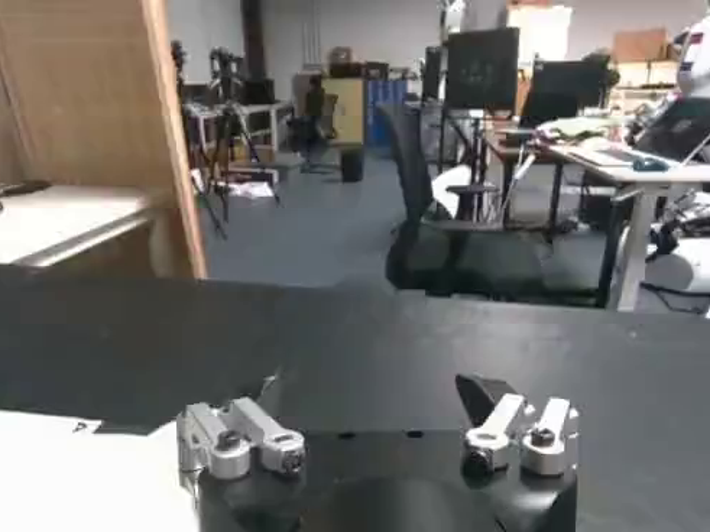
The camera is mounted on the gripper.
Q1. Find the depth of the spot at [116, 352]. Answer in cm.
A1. 50.1 cm

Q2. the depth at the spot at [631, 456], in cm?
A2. 35.1 cm

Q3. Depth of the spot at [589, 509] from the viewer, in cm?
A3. 30.7 cm

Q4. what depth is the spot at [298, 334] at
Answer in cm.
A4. 53.0 cm

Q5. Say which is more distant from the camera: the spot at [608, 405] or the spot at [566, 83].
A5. the spot at [566, 83]

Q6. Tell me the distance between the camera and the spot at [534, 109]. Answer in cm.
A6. 285.0 cm

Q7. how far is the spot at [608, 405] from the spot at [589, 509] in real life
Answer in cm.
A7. 12.6 cm

